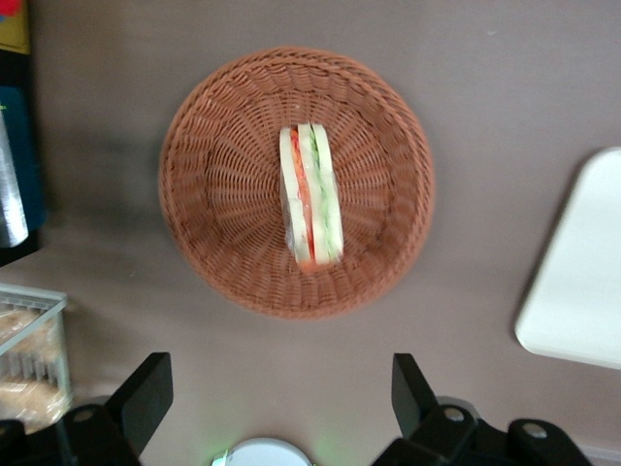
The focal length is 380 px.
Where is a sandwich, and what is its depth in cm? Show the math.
Pixel: (309, 193)
Endpoints: (283, 200), (337, 194)
Size in pixels = sqrt((337 - 283)**2 + (200 - 194)**2) = 54 px
Real size ~ 5.3 cm
Distance = focal length * real size / size in pixels = 380 * 5.3 / 54 = 37.3 cm
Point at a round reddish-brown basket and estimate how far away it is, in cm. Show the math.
Pixel: (220, 162)
Endpoints: (159, 183), (433, 183)
Size in pixels = 433 - 159 = 274 px
Real size ~ 28.7 cm
Distance = focal length * real size / size in pixels = 380 * 28.7 / 274 = 39.8 cm
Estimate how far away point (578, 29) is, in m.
0.372
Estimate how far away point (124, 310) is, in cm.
53.5
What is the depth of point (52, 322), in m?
0.509
